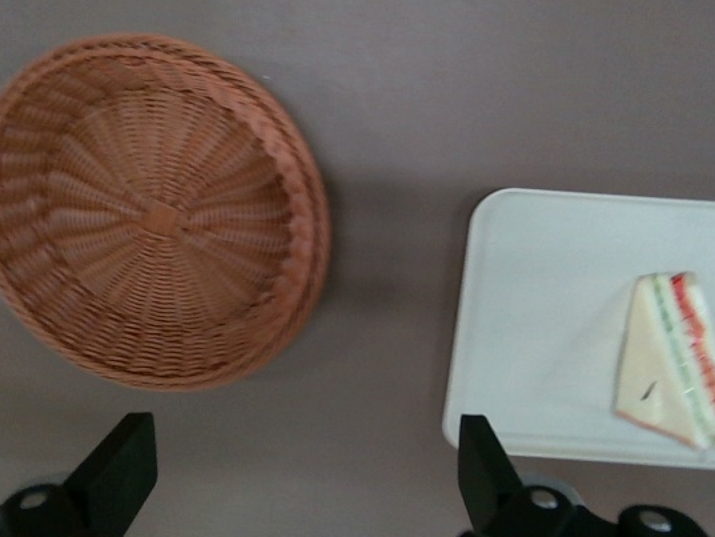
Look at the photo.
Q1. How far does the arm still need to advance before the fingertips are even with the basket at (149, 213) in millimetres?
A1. About 297 mm along the axis.

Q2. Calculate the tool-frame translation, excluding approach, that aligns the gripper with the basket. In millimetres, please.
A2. Move 160 mm to the left and 40 mm up to align with the basket.

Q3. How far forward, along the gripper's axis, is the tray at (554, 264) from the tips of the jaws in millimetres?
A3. Looks like 303 mm.

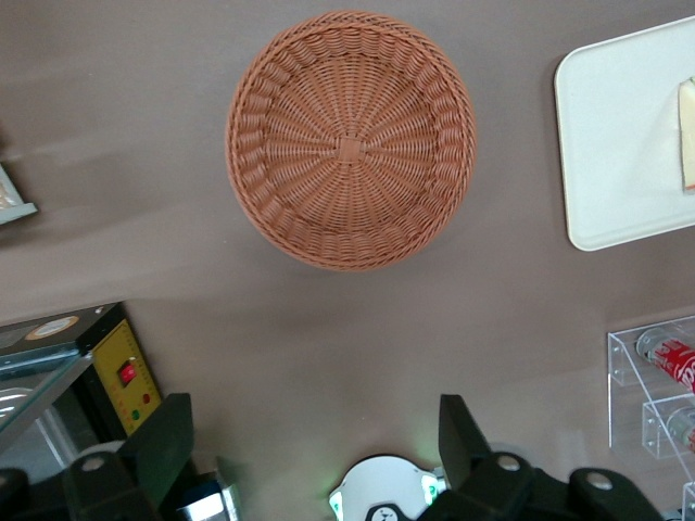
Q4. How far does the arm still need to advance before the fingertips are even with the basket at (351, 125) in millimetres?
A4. About 389 mm along the axis.

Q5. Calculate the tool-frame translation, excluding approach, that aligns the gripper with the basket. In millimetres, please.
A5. Move 15 mm to the right and 164 mm up to align with the basket.

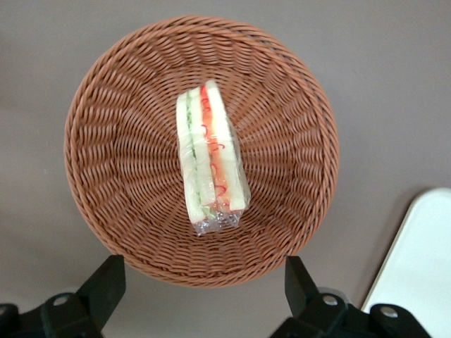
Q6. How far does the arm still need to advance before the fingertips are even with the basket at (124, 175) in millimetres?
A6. About 182 mm along the axis.

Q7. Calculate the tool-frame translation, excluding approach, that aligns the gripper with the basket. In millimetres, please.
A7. Move 115 mm to the left and 19 mm up to align with the basket.

